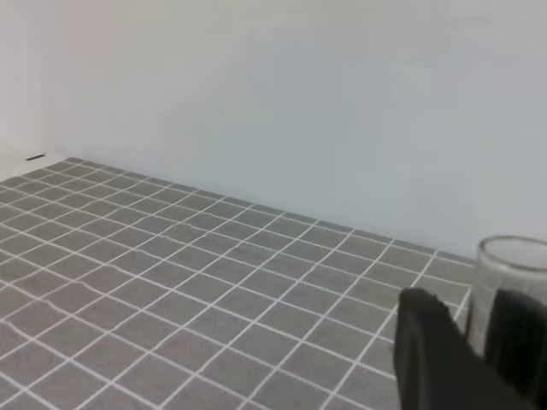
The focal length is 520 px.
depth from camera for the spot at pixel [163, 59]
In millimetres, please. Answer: 685
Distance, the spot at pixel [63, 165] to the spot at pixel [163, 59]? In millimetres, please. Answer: 271
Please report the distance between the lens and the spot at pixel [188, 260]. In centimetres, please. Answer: 54.7
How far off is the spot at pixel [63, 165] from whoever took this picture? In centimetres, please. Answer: 83.5
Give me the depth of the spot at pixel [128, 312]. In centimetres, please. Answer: 46.2
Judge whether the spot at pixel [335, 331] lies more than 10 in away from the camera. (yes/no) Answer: yes
